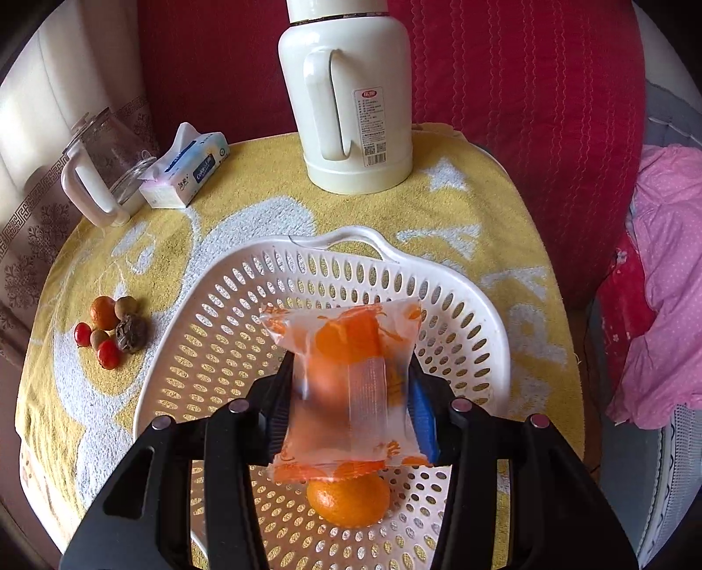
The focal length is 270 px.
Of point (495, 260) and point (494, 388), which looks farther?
point (495, 260)

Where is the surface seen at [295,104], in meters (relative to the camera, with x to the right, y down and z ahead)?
(-0.050, -0.175, 0.211)

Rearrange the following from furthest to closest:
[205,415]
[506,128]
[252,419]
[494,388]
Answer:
[506,128], [205,415], [494,388], [252,419]

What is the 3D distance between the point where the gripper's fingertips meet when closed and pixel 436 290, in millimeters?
56

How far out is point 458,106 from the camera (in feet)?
1.781

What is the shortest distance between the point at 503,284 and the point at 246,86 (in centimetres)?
84.4

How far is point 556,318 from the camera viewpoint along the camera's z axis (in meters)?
0.177

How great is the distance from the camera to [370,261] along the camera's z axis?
0.138m

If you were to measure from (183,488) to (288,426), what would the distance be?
44 millimetres

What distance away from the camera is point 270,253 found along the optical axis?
0.150 metres

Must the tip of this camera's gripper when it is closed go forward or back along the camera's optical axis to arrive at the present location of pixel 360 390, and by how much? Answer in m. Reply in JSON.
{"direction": "back", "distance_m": 0.039}

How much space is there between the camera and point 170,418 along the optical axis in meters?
0.067

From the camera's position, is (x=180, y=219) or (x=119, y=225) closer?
(x=180, y=219)

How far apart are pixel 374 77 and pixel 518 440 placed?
0.245 m

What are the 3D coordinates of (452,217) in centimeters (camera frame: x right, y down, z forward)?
(9.9, -6.7, 23.7)

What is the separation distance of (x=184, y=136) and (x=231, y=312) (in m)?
0.333

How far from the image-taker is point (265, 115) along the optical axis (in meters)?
0.668

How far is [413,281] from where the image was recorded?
13.6 cm

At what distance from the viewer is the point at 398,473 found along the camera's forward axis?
0.415ft

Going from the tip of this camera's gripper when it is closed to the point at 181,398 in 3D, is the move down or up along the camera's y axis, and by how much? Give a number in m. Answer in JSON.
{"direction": "down", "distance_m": 0.027}

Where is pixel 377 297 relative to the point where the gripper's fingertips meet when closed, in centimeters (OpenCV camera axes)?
(1.6, -3.1, 2.5)

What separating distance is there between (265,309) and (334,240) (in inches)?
2.75

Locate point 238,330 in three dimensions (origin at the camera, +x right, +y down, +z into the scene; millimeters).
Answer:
(-70, 28, 162)

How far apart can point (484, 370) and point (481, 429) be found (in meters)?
0.051

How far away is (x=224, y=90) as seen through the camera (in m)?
0.615

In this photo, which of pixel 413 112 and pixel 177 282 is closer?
pixel 177 282

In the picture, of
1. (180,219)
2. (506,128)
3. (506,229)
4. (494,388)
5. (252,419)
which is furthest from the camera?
(506,128)
